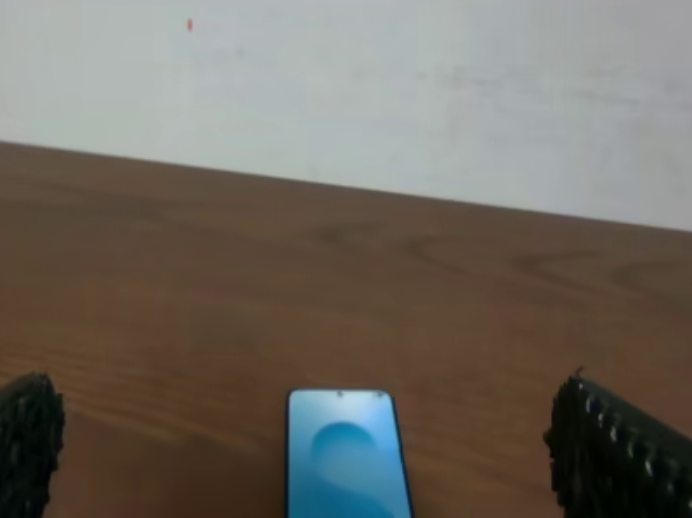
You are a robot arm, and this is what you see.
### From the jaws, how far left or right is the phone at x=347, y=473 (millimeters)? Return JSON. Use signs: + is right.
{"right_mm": 23}

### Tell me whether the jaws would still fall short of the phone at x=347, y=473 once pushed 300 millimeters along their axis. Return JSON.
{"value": false}

